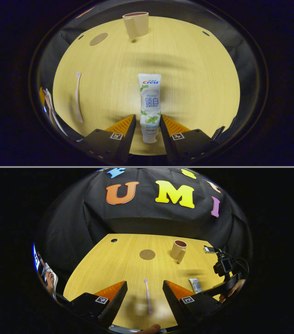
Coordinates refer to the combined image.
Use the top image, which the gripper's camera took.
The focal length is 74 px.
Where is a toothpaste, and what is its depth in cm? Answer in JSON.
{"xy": [150, 106], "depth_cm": 11.3}
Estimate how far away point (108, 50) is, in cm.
17.7
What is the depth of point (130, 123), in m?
0.103
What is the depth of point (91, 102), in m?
0.143
